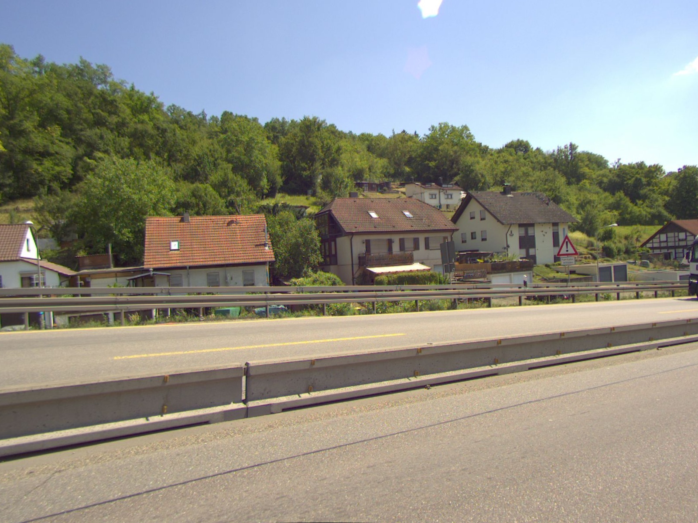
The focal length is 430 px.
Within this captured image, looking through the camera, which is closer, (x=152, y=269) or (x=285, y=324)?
(x=285, y=324)

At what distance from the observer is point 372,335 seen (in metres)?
9.08

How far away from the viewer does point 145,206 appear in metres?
42.4

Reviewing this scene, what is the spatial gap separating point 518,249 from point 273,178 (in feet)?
143

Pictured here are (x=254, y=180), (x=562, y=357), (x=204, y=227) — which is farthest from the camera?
(x=254, y=180)

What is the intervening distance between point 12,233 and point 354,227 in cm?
2812

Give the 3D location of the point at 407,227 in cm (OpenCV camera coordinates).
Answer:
(573, -323, 4251)

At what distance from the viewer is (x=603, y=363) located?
673 centimetres

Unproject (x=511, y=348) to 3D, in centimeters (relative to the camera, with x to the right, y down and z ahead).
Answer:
(240, 124, 647)

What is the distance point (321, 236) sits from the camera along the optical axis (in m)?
42.7

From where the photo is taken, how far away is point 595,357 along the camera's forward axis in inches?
287

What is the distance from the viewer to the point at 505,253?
156 ft

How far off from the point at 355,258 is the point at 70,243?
28700 mm

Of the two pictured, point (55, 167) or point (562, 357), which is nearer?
point (562, 357)

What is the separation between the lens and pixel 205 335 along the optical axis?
8663mm

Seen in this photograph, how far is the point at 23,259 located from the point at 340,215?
86.0 feet

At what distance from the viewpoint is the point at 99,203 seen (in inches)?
1614

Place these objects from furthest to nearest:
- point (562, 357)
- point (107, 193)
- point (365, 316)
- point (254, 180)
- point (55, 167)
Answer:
point (254, 180), point (55, 167), point (107, 193), point (365, 316), point (562, 357)

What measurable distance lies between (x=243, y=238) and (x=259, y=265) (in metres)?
2.86

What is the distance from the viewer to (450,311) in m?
14.3

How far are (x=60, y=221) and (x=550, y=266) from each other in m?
57.8

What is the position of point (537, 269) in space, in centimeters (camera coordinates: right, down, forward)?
(2340, 100, 5467)

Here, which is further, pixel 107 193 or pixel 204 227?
pixel 107 193
